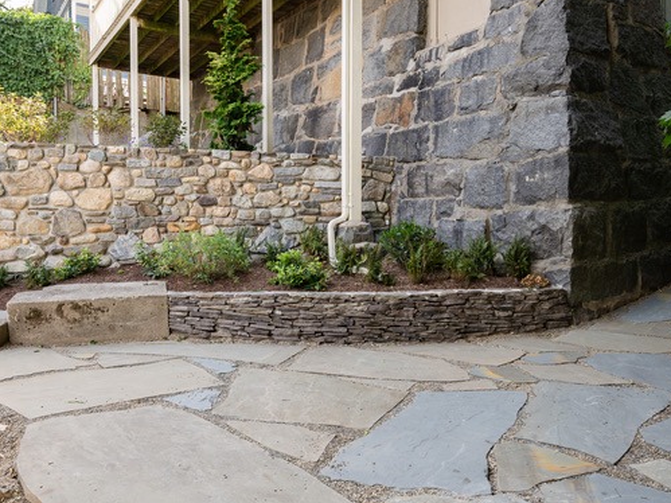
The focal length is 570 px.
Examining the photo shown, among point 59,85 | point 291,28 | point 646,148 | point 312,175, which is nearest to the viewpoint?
point 646,148

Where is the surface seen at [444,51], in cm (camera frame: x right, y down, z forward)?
(101, -186, 553)

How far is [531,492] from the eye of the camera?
1.78 m

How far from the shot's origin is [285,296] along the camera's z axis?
3904mm

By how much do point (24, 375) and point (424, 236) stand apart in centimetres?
340

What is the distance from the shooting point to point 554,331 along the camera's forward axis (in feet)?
13.9

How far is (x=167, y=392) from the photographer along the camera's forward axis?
2.68 metres

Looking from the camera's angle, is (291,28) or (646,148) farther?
(291,28)

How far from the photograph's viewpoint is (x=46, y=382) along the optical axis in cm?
277

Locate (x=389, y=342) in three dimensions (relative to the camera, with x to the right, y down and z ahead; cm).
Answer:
(36, 63, 390)

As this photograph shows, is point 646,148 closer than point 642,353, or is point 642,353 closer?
point 642,353

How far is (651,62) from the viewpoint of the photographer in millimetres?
5125

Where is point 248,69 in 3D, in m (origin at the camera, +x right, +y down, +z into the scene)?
(-1.07, -2.18, 7.02)

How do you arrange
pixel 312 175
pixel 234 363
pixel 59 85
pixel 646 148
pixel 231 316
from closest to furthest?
pixel 234 363, pixel 231 316, pixel 646 148, pixel 312 175, pixel 59 85

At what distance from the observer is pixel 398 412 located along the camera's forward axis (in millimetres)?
2519

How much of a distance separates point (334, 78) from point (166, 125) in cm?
210

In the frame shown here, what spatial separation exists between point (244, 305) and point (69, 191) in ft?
8.11

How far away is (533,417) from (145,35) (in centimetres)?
980

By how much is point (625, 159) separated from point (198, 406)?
13.1 feet

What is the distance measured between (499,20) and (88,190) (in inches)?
156

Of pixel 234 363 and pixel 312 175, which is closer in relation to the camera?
pixel 234 363

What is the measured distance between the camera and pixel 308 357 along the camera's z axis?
344 cm

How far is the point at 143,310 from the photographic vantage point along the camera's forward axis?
12.5ft
